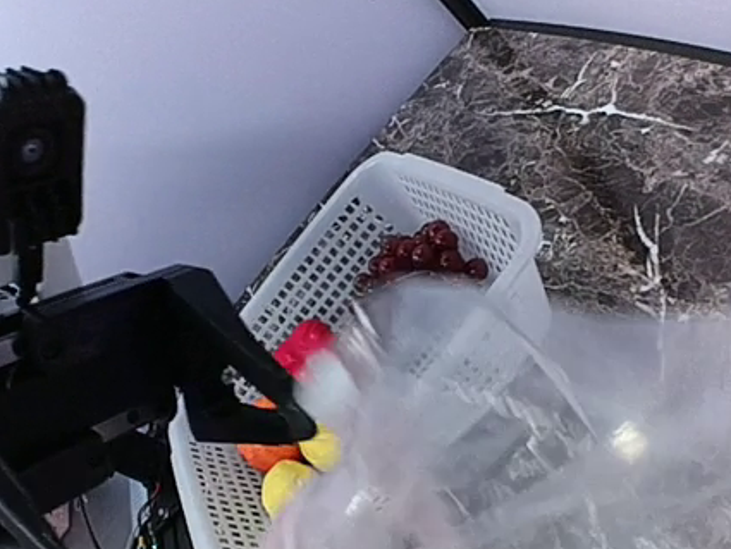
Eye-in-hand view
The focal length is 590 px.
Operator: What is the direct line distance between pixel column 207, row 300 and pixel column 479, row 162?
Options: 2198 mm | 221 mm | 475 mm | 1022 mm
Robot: 475 mm
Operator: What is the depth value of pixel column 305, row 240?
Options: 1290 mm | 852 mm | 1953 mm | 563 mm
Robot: 563 mm
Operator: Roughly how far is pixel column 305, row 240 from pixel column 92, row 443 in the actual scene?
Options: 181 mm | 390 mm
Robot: 390 mm
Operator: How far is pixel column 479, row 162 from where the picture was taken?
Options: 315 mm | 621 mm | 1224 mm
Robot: 621 mm
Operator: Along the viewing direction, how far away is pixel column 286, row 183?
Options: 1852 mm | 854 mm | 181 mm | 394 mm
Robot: 854 mm
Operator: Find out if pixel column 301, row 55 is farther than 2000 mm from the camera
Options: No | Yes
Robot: No
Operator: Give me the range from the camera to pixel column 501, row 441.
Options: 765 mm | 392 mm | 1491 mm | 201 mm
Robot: 392 mm
